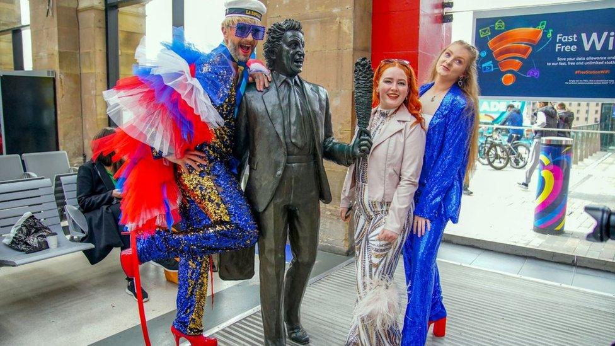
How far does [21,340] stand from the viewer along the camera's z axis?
2.91 metres

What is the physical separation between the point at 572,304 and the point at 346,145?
7.82ft

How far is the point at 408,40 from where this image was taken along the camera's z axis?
4199 mm

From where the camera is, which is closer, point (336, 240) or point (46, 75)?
point (336, 240)

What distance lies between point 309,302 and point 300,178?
139 centimetres

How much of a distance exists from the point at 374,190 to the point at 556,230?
3.80 m

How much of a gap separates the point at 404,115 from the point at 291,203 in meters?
0.73

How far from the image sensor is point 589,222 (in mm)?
5422

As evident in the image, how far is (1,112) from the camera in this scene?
6.36m

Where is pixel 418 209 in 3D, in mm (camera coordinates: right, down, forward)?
(571, 188, 2352)

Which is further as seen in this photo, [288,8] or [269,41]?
[288,8]

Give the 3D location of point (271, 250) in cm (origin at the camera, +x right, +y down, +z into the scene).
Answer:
(-19, 40, 239)

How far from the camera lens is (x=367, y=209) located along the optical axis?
2357 mm

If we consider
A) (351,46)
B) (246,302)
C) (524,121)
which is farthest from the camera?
(524,121)

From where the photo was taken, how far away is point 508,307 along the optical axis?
11.1 feet

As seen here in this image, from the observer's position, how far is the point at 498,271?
416cm

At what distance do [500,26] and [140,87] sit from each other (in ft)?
11.9

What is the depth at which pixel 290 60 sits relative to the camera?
2.28 metres

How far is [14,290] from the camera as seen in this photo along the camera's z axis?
3689mm

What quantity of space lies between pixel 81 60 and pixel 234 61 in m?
5.66

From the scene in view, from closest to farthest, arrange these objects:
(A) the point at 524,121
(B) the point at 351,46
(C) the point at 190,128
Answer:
(C) the point at 190,128 → (B) the point at 351,46 → (A) the point at 524,121

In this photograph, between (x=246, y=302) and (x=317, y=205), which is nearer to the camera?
(x=317, y=205)

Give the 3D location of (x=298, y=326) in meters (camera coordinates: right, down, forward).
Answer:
(-0.06, 0.93, 2.79)
